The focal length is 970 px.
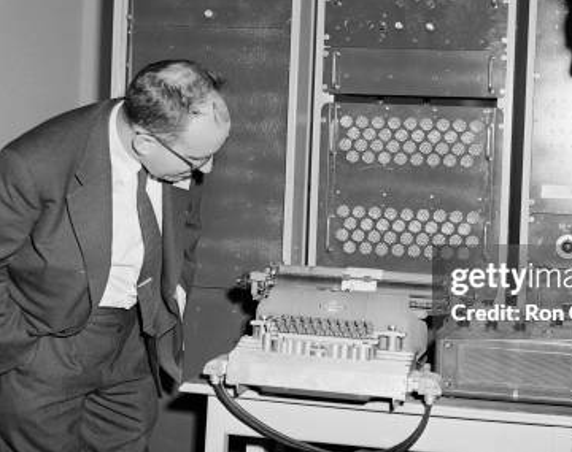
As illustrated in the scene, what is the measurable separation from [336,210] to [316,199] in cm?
7

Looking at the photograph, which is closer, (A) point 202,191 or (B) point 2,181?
(B) point 2,181

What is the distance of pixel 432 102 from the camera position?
10.3ft

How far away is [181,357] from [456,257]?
2.98 ft

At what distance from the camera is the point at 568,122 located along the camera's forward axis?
9.96 feet

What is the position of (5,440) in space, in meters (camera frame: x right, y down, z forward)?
(-0.71, 0.54, 2.54)

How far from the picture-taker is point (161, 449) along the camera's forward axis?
3392 millimetres

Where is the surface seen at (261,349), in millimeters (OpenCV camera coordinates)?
(-61, 310, 2468)

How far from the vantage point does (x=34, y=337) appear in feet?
8.25

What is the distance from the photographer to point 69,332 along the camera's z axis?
8.32 ft

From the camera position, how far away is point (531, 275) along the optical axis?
309cm

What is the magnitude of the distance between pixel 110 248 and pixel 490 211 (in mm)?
1230

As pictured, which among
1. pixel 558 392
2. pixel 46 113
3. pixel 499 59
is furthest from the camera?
pixel 46 113

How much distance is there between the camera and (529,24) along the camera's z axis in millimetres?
2999

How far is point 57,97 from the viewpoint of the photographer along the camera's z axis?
13.4 feet

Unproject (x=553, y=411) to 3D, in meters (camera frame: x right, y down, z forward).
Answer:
(0.64, 0.45, 2.32)

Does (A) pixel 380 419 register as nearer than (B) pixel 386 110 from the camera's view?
Yes

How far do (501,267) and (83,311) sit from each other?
4.34 ft

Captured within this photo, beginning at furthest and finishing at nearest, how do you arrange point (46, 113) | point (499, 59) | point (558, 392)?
point (46, 113), point (499, 59), point (558, 392)

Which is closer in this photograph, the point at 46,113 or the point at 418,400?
the point at 418,400

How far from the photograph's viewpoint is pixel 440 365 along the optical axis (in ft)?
7.82

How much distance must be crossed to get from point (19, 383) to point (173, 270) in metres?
0.49

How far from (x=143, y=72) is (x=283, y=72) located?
2.62 ft
